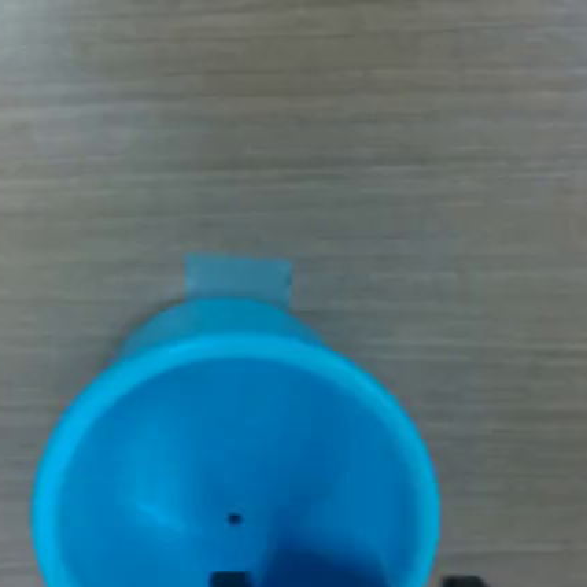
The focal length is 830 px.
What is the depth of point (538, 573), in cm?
29.3
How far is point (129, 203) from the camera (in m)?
0.259
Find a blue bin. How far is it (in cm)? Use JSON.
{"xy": [229, 446], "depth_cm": 27.4}
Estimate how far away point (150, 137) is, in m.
0.254
